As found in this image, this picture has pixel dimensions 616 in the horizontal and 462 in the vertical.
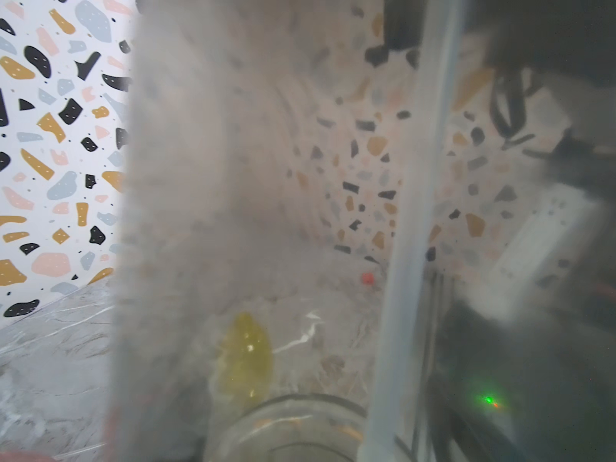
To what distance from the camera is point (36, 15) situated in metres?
0.461

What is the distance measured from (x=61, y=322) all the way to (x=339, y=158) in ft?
2.021

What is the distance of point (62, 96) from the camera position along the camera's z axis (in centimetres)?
51.0

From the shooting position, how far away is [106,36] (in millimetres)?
546

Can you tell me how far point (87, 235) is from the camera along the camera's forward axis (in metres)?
0.596

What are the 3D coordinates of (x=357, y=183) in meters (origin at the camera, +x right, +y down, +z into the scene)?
(0.112, -0.098, 0.570)

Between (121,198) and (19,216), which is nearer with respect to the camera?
(19,216)

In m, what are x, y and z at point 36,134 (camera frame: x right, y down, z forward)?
(-0.479, -0.161, 0.491)

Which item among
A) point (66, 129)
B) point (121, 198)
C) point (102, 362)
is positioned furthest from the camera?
point (121, 198)

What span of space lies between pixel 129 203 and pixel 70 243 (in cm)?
20.4

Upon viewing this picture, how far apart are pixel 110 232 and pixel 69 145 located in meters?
0.189

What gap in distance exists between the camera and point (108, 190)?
611 mm

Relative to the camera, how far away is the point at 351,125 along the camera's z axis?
542mm

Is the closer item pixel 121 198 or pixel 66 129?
pixel 66 129

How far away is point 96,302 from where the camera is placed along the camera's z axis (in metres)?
0.546

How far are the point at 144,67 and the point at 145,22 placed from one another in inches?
2.63

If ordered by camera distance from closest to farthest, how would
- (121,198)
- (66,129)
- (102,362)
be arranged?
(102,362) < (66,129) < (121,198)

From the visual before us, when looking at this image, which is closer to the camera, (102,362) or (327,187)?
(102,362)

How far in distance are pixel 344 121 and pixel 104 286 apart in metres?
0.615

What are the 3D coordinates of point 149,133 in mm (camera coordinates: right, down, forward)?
(-274, -158, 472)

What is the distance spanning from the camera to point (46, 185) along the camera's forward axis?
51.8cm

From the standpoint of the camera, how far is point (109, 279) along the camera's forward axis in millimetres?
602

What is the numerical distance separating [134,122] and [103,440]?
1.502 ft
